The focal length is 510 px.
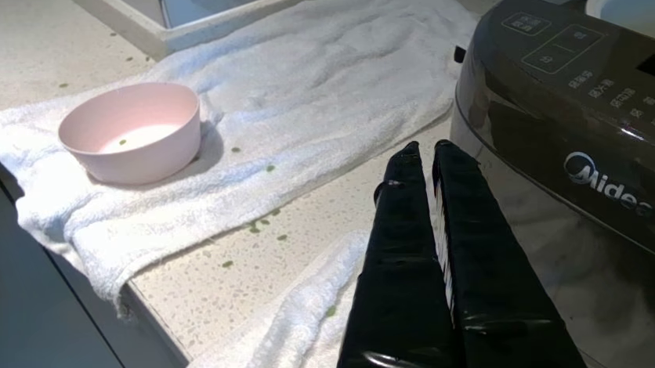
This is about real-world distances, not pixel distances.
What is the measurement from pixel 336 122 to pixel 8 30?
19.21 inches

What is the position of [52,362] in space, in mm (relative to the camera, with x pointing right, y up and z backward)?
(-386, -255, -773)

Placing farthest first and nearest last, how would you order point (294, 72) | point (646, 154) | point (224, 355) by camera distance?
point (294, 72), point (224, 355), point (646, 154)

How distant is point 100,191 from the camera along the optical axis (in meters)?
0.456

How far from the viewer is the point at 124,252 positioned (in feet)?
1.346

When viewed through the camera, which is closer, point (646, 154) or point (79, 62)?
point (646, 154)

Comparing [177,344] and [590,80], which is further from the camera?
[177,344]

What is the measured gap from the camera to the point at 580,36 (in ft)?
0.766

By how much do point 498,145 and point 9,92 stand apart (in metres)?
0.570

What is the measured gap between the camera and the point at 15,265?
65.8 cm

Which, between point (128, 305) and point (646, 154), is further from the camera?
point (128, 305)

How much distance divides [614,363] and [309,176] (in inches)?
11.51

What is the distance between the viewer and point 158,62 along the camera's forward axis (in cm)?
60.6

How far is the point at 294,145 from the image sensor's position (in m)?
0.500

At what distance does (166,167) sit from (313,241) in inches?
5.74

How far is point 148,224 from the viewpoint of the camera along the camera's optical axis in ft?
1.410

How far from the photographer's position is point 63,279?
2.346 ft

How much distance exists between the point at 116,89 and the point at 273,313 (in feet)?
0.951

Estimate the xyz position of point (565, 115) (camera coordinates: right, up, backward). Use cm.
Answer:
(10.0, 2.9, -20.2)

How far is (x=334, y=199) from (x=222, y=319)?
14.0 centimetres

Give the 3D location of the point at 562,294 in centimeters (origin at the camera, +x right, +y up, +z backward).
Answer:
(11.6, -5.4, -23.6)

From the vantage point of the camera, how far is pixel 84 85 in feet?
1.996

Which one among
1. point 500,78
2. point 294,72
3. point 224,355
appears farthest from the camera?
point 294,72
